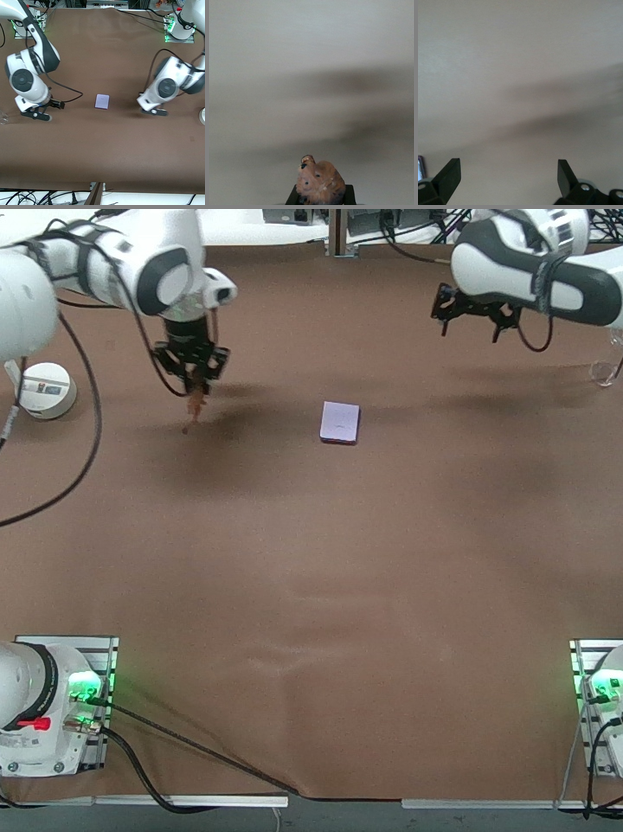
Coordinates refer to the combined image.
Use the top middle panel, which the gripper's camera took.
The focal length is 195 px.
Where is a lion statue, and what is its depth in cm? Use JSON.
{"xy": [319, 188], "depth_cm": 12.7}
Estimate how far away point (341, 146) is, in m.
0.27
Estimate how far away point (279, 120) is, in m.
0.26
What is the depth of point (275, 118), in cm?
26.0
